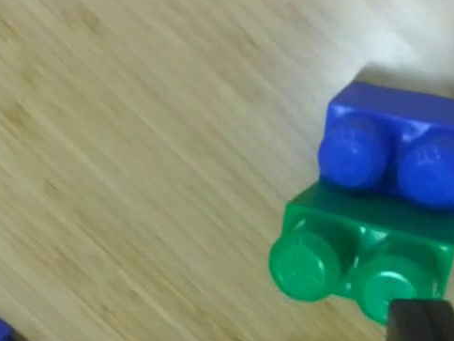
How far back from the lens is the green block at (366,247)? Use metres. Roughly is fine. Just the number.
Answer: 0.25
